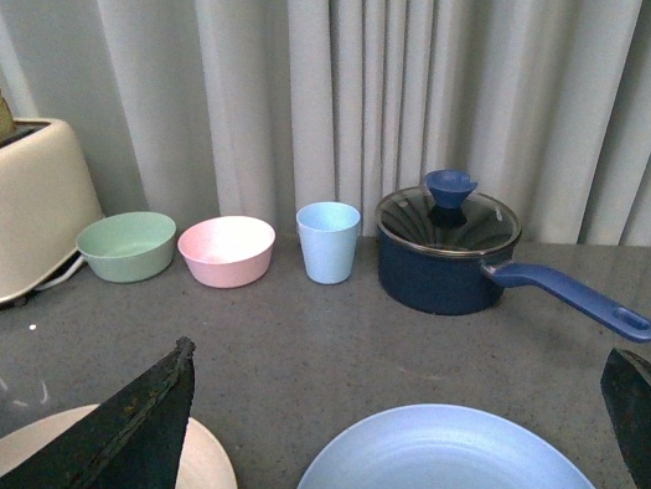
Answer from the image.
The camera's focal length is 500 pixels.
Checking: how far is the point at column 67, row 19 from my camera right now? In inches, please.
approximately 24.3 in
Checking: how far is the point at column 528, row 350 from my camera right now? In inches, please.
approximately 19.3 in
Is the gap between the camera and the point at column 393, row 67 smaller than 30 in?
yes
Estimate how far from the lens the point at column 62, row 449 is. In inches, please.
approximately 2.8 in
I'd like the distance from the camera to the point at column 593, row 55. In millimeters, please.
approximately 544 mm
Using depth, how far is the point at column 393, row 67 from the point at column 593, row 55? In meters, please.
approximately 0.228 m
